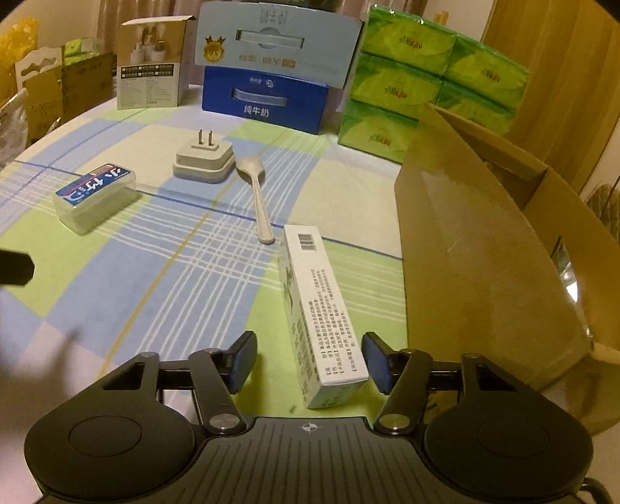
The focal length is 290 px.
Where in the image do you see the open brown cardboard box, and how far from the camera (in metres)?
(484, 248), 0.129 metres

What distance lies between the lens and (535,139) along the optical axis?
0.51m

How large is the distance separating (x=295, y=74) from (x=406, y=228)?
1.017 feet

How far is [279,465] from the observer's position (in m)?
0.04

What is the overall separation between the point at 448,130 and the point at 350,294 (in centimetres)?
16.2

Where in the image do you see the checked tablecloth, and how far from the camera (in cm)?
(174, 271), 20.5 cm

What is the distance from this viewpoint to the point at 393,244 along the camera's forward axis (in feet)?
0.94

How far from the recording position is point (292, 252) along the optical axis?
19.3cm

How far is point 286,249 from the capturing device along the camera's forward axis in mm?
201

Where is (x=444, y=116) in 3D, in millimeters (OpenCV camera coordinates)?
(163, -182, 287)

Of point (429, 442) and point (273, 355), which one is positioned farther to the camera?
point (273, 355)

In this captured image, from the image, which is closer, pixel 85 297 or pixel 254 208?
pixel 85 297

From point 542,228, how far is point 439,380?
35.8cm

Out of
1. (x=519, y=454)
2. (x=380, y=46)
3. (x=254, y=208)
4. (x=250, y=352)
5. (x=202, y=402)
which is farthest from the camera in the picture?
(x=380, y=46)

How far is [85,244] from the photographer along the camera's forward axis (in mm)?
199

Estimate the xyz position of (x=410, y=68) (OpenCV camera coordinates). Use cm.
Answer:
(14.8, -28.9, 33.0)

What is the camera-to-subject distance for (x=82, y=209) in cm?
19.7

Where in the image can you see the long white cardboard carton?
[322,310]

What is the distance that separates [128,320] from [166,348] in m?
0.04

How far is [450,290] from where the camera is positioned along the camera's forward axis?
0.16 metres
